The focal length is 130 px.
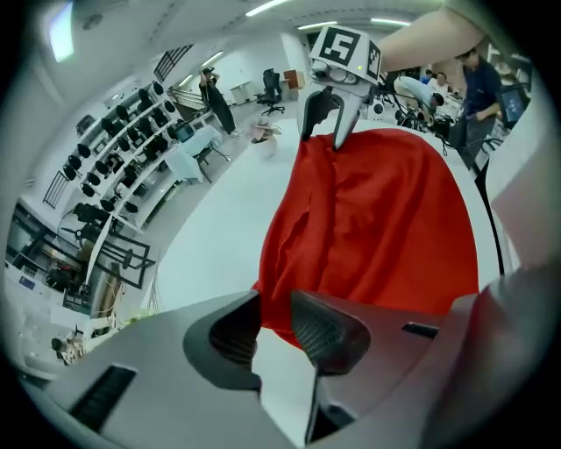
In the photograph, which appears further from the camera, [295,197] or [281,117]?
[281,117]

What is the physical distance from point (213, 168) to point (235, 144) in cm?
78.4

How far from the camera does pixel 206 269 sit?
0.625 feet

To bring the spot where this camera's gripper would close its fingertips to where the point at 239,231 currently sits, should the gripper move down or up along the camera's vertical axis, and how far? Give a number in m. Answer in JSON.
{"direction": "up", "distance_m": 0.042}

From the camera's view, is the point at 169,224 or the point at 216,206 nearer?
the point at 216,206

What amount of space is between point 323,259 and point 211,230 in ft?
0.645

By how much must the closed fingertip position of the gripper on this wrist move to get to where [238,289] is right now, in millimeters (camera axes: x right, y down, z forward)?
(-60, 34, 54)

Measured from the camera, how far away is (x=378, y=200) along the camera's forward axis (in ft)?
0.485

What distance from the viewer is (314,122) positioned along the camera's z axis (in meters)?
0.216

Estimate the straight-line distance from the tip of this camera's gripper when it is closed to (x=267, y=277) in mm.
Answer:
45

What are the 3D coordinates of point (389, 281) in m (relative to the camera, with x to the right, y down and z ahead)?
(0.124, 0.062, 0.115)

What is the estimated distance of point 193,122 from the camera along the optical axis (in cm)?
215.9

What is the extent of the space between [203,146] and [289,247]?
6.966 feet

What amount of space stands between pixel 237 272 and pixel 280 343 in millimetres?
107

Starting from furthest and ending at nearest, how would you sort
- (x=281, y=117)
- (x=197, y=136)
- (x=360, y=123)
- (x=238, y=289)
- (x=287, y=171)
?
(x=281, y=117) > (x=197, y=136) > (x=360, y=123) > (x=287, y=171) > (x=238, y=289)

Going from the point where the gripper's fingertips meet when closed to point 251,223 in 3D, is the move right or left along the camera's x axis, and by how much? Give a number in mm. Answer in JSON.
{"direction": "left", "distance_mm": 52}

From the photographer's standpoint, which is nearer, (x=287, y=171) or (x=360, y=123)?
(x=287, y=171)

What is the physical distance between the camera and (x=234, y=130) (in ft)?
8.687

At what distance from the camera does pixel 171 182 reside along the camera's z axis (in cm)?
201.6

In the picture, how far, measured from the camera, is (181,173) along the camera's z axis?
168.8 centimetres

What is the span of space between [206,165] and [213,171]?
414mm

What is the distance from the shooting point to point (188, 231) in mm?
245

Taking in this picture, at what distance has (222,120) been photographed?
2301 millimetres

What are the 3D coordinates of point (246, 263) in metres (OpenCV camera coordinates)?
(-0.044, 0.055, 0.180)

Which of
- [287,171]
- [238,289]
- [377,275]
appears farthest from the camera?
[287,171]

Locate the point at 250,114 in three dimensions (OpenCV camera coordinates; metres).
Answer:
(-0.844, -3.403, 3.331)

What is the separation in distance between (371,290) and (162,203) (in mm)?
3064
